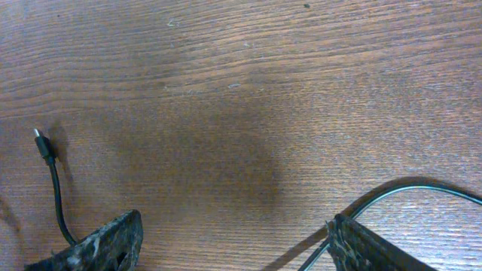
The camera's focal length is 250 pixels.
### What's the z-distance of the small plug from the camera?
about 0.171 m

